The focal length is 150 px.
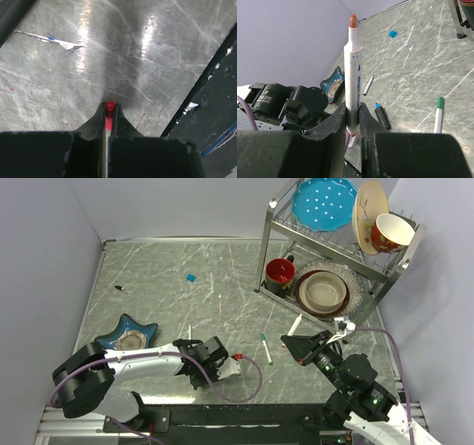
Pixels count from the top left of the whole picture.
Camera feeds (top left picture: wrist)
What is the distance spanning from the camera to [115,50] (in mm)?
117

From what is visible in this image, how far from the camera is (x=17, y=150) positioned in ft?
0.103

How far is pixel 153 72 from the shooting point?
0.127 m

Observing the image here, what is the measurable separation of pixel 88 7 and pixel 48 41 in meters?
0.041

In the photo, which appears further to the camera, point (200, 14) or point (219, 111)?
point (219, 111)

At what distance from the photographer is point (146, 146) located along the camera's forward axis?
0.104 ft

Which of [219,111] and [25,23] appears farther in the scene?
[219,111]

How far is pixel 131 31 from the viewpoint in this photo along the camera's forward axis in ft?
0.354

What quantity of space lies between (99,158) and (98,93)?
0.086 m

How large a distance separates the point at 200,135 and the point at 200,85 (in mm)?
73

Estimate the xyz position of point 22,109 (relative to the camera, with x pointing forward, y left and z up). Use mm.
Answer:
(159, 105, -22)

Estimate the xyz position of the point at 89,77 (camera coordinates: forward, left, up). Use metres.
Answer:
(0.132, 0.026, 0.011)

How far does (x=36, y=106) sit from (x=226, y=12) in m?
0.186

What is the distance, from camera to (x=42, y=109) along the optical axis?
158 mm

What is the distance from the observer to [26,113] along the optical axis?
0.530 feet

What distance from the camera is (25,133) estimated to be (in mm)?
34

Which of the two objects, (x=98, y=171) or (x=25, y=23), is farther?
(x=25, y=23)
